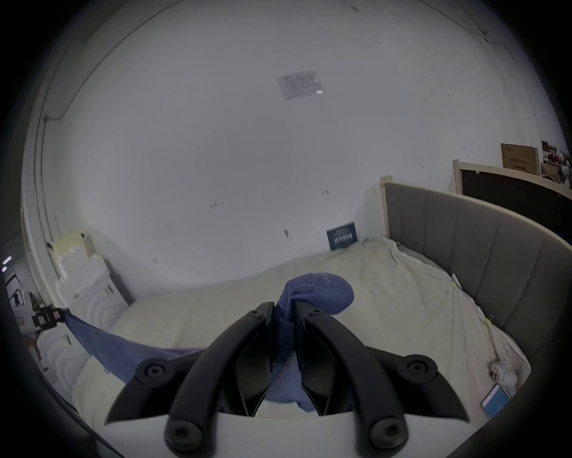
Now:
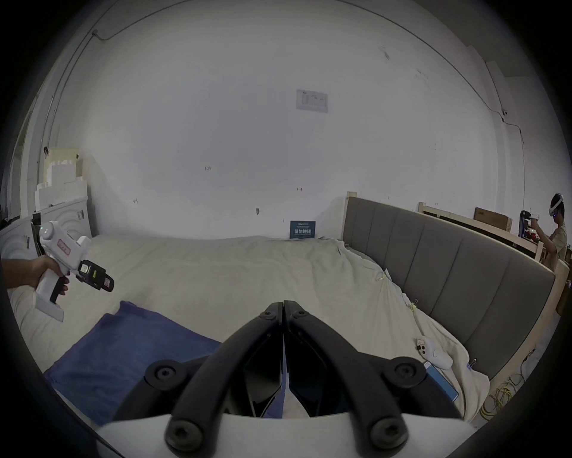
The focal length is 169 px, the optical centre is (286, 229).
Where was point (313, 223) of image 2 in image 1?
[351, 225]
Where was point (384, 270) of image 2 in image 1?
[452, 276]
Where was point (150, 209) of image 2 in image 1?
[173, 265]
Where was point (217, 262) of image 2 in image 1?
hidden
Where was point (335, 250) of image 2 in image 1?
[388, 257]
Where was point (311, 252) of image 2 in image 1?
[363, 268]
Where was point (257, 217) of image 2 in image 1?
[288, 240]
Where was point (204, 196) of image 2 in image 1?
[223, 236]
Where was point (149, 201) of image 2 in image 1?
[169, 258]
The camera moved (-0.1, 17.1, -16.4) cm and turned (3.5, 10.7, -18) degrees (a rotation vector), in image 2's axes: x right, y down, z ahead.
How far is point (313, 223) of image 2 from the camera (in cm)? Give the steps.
In image 1: (351, 225)
Lens distortion: small
Corrected for the turn = (351, 225) rotated by (-3.5, -10.7, 18) degrees = (314, 250)
Disparity in y = 250 - 223 = 27 px
Pixels from centre = 250 - 229 = 21 px
Depth = (focal length * move down - pixels from centre * move ahead) / disparity = (169 * 17.1 - 21 * (-16.4)) / 27 = (2889.9 - (-344.4)) / 27 = 3234.3 / 27 = 119.8 cm
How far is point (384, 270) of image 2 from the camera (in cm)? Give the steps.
In image 1: (452, 276)
Lens distortion: too large to triangulate
Depth: about 63.4 cm
